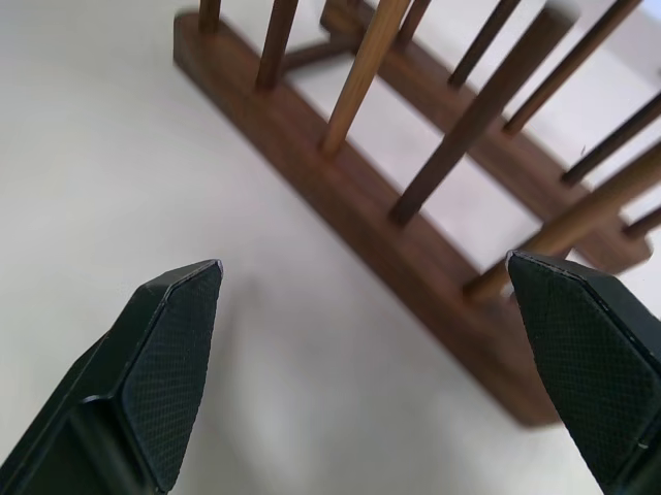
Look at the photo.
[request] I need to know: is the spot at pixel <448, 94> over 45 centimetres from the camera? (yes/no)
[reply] No
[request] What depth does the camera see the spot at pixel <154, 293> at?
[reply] ~7.2 centimetres
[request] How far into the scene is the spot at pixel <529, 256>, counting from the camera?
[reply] ~9.7 centimetres
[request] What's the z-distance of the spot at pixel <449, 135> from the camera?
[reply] ~11.9 centimetres
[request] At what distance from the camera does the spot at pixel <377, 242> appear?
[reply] ~14.6 centimetres
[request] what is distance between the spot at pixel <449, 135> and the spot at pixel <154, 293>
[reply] ~9.1 centimetres
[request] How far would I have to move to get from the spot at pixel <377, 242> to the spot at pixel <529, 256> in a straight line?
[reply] ~5.8 centimetres
